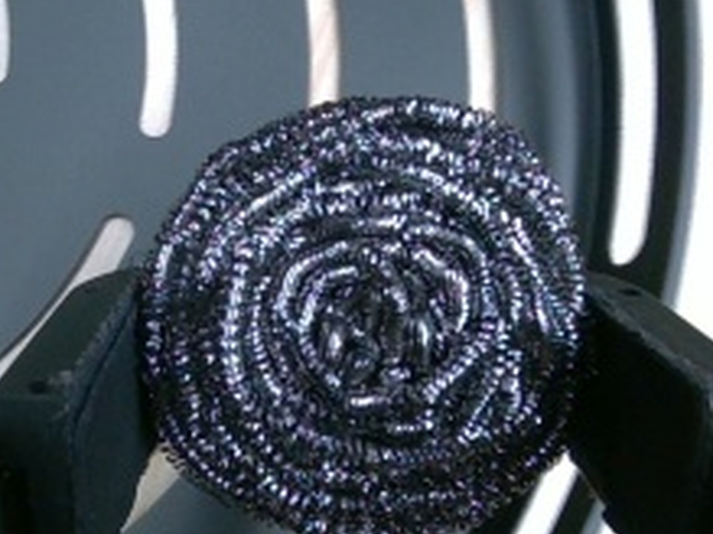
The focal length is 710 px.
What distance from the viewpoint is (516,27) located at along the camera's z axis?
18.7 cm

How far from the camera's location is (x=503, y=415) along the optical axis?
74 millimetres

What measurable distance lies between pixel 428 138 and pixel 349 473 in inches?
1.38

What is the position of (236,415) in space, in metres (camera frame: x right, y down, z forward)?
(-0.013, 0.015, 0.072)

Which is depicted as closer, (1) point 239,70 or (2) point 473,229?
(2) point 473,229

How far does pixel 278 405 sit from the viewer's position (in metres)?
0.07

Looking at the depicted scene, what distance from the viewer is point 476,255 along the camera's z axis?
0.07 m

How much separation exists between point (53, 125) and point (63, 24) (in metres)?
0.03

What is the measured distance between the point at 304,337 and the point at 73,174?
0.374ft

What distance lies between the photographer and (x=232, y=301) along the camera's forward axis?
7.2 centimetres

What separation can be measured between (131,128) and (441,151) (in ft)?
0.37

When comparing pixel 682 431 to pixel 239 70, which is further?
pixel 239 70

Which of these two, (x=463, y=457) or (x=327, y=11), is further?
(x=327, y=11)

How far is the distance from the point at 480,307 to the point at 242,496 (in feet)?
0.10

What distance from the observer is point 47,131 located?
0.532 feet

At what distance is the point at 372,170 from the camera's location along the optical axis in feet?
0.24

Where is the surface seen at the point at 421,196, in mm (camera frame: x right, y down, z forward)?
(6, -7, 72)

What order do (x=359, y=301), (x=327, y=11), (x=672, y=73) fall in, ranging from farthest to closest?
(x=327, y=11) → (x=672, y=73) → (x=359, y=301)

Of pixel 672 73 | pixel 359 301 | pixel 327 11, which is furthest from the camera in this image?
pixel 327 11

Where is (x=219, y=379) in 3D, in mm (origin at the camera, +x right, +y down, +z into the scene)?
(-14, 12, 72)

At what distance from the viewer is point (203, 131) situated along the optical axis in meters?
0.17

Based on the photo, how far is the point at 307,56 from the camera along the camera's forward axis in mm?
176
